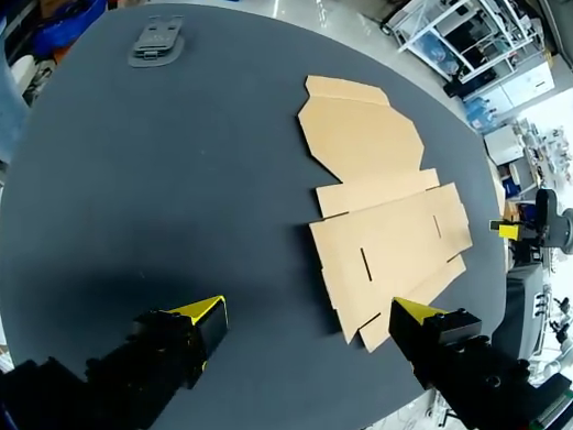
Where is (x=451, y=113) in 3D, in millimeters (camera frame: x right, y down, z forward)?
(492, -314, 525)

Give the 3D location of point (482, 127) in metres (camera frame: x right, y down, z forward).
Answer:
(2.996, -1.410, 2.455)

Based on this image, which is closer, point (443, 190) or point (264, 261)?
point (264, 261)

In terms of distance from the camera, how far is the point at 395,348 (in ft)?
0.864

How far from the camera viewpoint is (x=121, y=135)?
197 millimetres

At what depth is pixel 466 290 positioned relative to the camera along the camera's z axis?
1.189 feet

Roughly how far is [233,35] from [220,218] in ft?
0.964

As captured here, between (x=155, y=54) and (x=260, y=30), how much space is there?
185mm

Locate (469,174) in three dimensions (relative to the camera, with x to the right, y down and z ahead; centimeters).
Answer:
(48.1, -11.2, 47.1)

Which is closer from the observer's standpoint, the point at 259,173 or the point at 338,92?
the point at 259,173

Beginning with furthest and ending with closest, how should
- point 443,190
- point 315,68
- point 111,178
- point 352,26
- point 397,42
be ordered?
point 397,42 → point 352,26 → point 443,190 → point 315,68 → point 111,178

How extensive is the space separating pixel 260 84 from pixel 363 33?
2594mm

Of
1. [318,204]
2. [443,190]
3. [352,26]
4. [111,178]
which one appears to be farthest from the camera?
[352,26]

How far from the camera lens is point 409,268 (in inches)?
11.89

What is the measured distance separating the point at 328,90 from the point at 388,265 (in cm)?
27.6

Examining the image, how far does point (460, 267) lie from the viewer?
0.359m

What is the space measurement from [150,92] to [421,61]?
3.613 metres

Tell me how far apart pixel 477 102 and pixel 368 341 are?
12.944 feet

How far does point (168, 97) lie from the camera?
0.226 meters

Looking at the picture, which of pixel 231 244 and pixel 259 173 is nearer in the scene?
pixel 231 244

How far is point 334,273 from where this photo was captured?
0.253m

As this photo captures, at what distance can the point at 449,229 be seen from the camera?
1.199ft

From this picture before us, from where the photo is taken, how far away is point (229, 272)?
21.4cm
